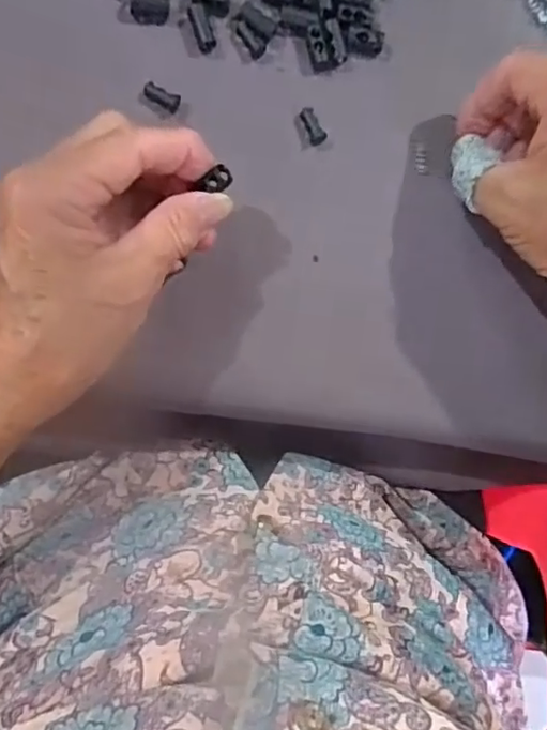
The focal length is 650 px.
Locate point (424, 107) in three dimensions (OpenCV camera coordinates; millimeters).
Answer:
(75, -126, 335)

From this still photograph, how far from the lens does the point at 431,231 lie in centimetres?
33.3

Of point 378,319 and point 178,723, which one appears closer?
point 178,723

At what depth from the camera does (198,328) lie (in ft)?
0.997

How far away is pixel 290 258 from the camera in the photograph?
12.46 inches

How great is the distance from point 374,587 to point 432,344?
0.123 meters

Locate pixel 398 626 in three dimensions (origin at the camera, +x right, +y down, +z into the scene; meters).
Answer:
(0.055, 0.115, 0.275)

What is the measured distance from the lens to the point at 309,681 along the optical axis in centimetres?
20.4

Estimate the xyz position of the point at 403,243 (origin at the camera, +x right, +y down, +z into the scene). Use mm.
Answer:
(64, -59, 329)

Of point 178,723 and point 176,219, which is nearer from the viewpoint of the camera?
point 178,723

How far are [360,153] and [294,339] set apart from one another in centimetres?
9.7

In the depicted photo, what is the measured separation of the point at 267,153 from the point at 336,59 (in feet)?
0.190

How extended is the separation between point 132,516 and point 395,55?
0.263 m

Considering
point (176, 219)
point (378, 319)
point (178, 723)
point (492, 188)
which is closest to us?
point (178, 723)

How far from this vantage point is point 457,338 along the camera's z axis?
33.0cm

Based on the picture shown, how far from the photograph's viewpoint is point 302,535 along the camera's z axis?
31.1cm

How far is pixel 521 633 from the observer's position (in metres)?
0.401

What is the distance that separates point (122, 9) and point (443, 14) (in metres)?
0.157

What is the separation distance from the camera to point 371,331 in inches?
12.67

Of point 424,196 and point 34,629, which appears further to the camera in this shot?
point 424,196

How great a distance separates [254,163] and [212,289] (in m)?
0.064

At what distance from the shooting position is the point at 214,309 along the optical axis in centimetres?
30.5

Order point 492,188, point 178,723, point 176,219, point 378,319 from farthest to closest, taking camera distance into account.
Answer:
point 378,319 → point 492,188 → point 176,219 → point 178,723
